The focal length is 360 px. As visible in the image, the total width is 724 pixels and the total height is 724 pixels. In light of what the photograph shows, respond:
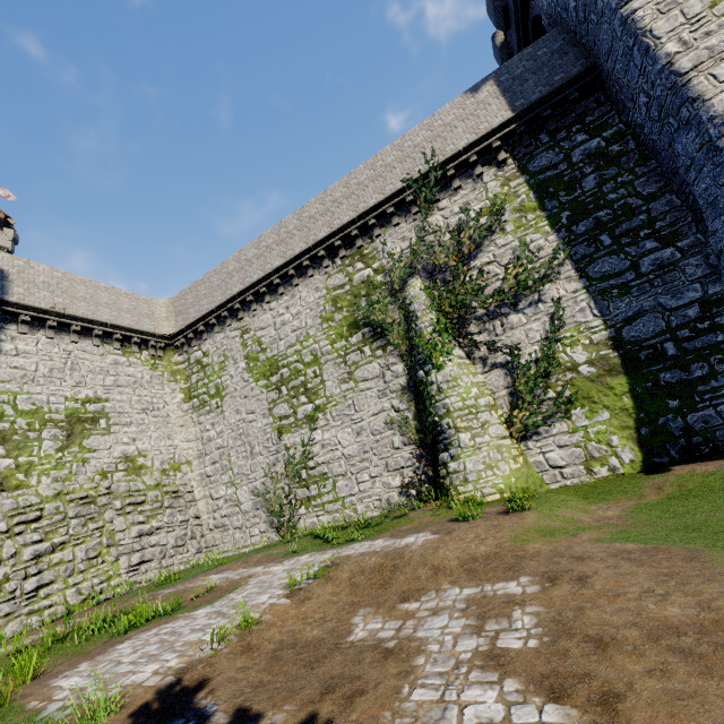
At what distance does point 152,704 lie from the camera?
16.8 ft

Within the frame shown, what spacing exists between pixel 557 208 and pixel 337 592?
14.7 m

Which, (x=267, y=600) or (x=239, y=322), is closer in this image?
(x=267, y=600)

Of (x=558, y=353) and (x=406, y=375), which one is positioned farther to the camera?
(x=406, y=375)

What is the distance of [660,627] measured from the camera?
4242 mm

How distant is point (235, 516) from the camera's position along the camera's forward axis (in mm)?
18750

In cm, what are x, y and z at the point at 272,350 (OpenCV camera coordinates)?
(-478, -63, 1925)

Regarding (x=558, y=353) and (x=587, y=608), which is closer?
(x=587, y=608)

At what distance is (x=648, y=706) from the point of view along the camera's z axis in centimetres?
319

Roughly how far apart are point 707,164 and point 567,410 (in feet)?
25.9

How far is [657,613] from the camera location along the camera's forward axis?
14.8 feet

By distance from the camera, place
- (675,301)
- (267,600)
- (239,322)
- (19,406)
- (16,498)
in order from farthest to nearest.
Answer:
(239,322), (19,406), (16,498), (675,301), (267,600)

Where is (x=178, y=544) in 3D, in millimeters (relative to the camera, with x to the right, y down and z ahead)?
(-8958, 8903, 17641)

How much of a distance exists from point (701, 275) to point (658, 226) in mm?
2097

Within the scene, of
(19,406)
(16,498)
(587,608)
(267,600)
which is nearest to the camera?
(587,608)

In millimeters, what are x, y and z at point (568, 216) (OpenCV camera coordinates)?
(7726, -5440, 13547)

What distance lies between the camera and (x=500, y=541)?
8.24 metres

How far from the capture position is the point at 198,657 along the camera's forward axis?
20.3ft

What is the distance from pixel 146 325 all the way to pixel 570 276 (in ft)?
72.3

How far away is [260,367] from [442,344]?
1014cm

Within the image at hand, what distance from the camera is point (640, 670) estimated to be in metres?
3.65

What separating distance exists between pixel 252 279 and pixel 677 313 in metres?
18.4

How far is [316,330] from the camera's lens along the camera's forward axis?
18.1 metres
